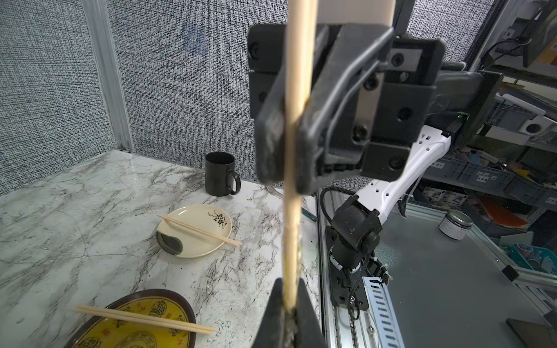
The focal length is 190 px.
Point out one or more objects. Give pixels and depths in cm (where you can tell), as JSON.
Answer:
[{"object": "pale sticks", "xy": [294, 211]}, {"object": "cream plate", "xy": [196, 238], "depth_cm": 40.7}, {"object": "yellow plate", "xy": [135, 325], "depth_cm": 27.1}, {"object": "black mug", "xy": [220, 173], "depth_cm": 51.1}]

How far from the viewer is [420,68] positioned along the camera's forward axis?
9.3 cm

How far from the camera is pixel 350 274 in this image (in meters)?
0.406

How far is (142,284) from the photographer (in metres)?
0.320

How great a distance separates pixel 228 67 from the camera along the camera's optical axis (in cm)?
56.8

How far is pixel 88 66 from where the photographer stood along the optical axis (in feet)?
1.824

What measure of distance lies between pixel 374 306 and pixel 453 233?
0.398 metres

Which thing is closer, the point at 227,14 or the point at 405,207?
the point at 227,14

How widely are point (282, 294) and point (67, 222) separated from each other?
0.531m

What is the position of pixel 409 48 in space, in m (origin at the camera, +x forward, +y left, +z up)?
(0.093, -0.059, 0.058)

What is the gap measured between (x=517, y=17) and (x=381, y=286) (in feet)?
2.077

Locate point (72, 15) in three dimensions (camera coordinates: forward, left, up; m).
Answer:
(0.502, 0.546, 0.390)

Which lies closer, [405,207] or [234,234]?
[234,234]

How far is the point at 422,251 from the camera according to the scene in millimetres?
521

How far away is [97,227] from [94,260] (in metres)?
0.079

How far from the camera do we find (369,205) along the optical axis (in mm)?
357

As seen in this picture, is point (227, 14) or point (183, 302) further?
point (227, 14)

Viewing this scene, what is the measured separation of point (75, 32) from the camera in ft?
1.684
